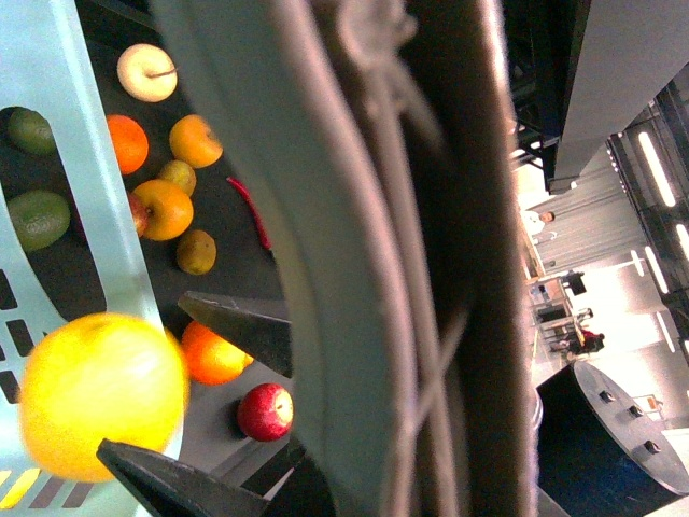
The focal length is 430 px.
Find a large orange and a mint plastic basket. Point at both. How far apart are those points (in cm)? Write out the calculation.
Large orange: at (130, 140), depth: about 54.4 cm
Mint plastic basket: at (46, 74), depth: about 18.7 cm
Offset in the image plane: about 15.9 cm
Depth offset = 54.4 - 18.7 = 35.7 cm
Straight-line distance = sqrt(offset in the image plane^2 + depth offset^2) = sqrt(15.9^2 + 35.7^2) = 39.1 cm
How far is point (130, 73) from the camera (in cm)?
61.5
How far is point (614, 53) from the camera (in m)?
0.35
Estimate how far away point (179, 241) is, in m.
0.63
